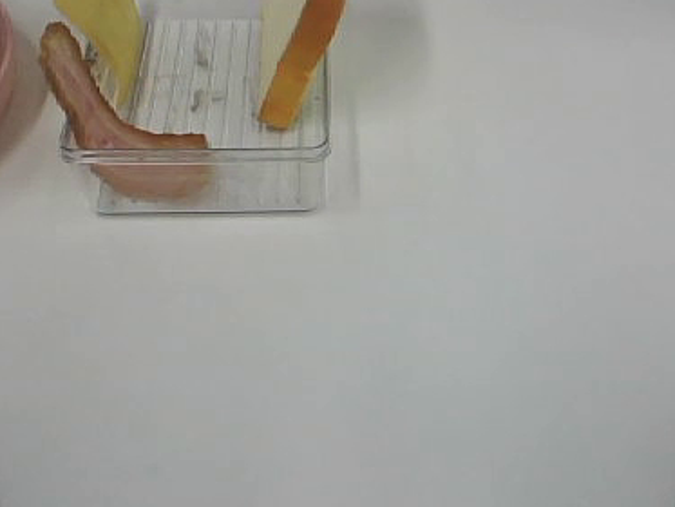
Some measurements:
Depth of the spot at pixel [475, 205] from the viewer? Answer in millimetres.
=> 483
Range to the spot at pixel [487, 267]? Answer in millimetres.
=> 455
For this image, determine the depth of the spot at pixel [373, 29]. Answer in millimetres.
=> 582
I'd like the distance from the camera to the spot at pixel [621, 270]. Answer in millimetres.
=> 454
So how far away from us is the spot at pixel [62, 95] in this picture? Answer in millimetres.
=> 451
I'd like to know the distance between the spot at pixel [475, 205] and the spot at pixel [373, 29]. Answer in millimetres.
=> 163
